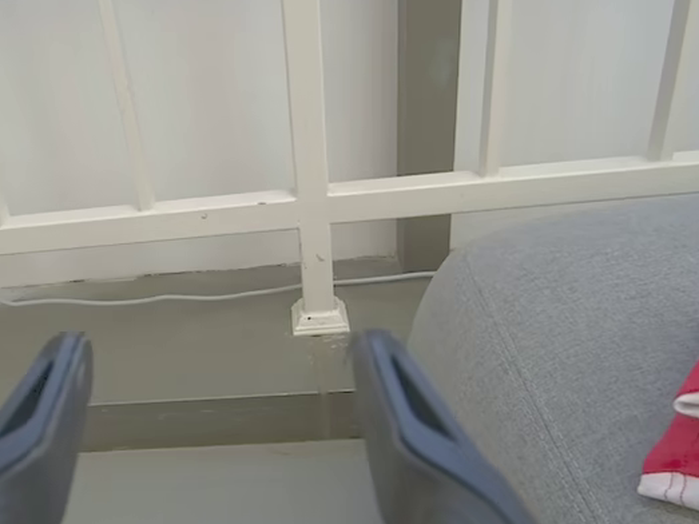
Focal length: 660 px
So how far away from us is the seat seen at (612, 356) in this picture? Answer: 14.6 inches
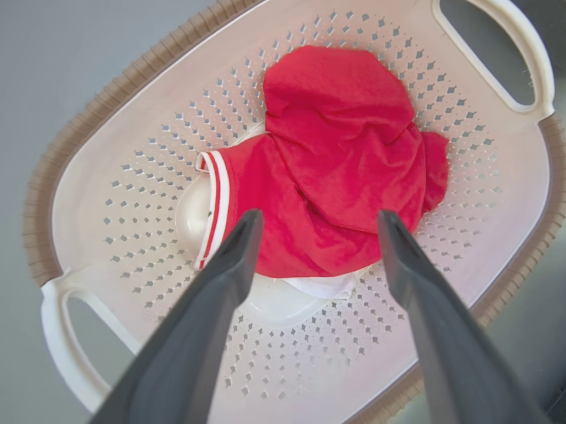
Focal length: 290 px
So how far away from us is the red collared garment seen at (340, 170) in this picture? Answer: 8.7 inches
